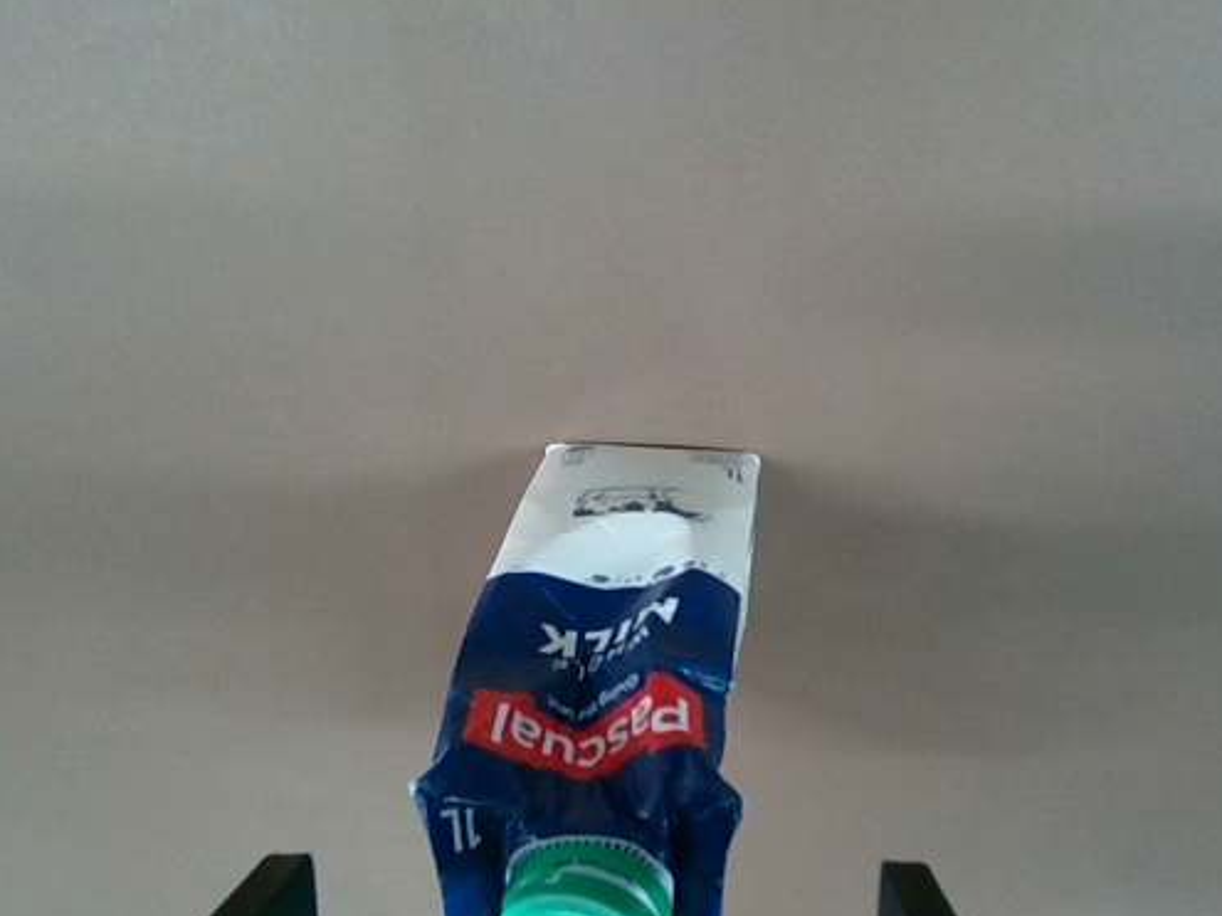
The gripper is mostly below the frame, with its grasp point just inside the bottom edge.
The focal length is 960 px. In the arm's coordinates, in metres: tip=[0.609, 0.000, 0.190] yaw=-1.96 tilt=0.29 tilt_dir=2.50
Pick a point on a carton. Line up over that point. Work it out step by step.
Carton: pixel (603, 707)
Spot straight below the gripper: (607, 884)
Error right in the picture ≈ -0.005 m
Error up in the picture ≈ 0.011 m
Picture right, in the arm's axes = (cos(yaw), sin(yaw)) = (cos(-1.96), sin(-1.96)) = (-0.379, -0.925)
Picture up, in the arm's axes = (-sin(yaw), cos(yaw)) = (0.925, -0.379)
Move = error right × picture right + error up × picture up = -0.005 × (-0.379, -0.925) + 0.011 × (0.925, -0.379) = (0.012, 0.000) m
Goal = tip + move = (0.609, 0.000) + (0.012, 0.000) = (0.621, 0.000) m
Distance to move = √(0.012² + 0.000²) = 0.012 m
Lined up to begin with (within 0.02 m)? 0.012 < 0.02, so yes
